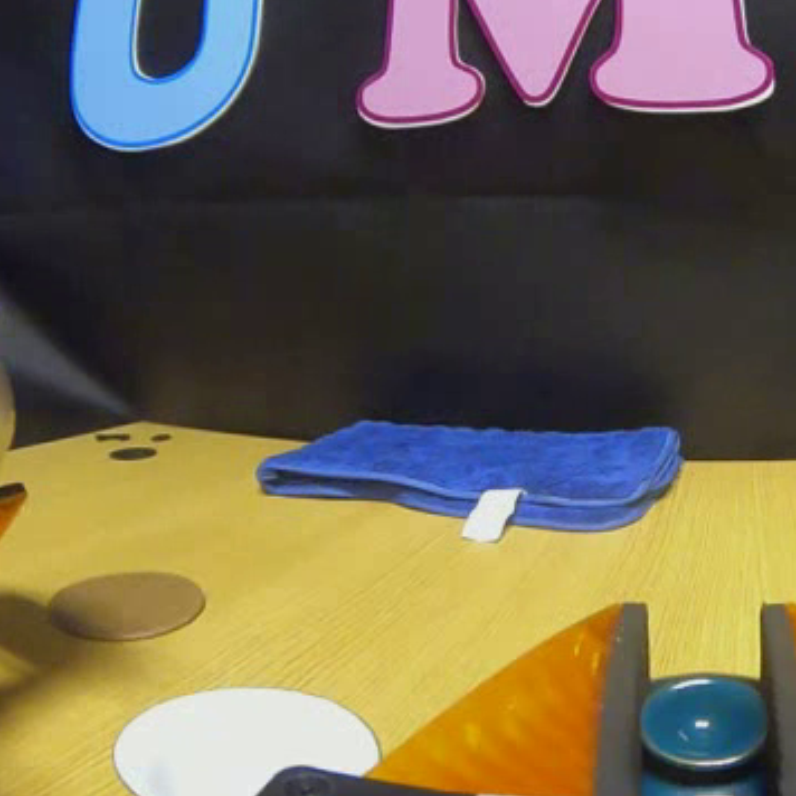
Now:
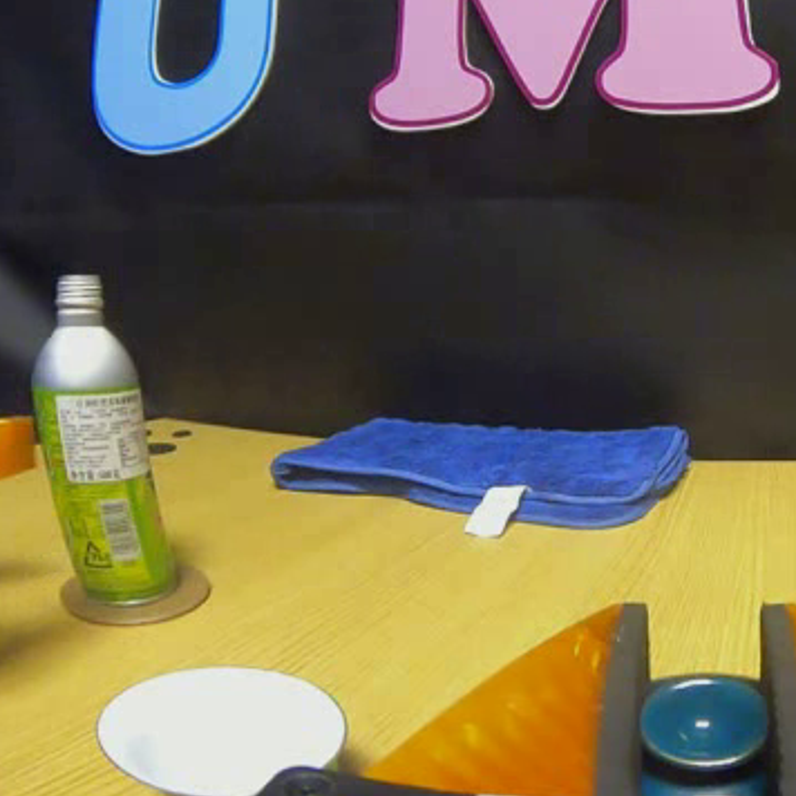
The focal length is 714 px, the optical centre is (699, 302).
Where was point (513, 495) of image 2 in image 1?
[508, 498]
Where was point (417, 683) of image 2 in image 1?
[416, 685]
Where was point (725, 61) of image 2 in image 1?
[720, 59]
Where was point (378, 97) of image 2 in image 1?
[367, 93]
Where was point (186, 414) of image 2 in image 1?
[166, 418]
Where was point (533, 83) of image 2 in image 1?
[525, 80]
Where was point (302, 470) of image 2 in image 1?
[289, 475]
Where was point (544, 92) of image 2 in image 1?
[536, 89]
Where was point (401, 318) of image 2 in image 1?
[388, 319]
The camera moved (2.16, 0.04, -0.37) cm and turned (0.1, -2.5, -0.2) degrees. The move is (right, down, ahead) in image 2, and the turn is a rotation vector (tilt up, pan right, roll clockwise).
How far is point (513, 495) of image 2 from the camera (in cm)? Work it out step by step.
Same point in image 1: (508, 498)
Lens distortion: too large to triangulate
Depth by eye ≈ 52.7 cm
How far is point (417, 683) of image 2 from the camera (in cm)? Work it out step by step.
Same point in image 1: (416, 685)
Lens distortion: too large to triangulate
Depth by eye ≈ 25.7 cm
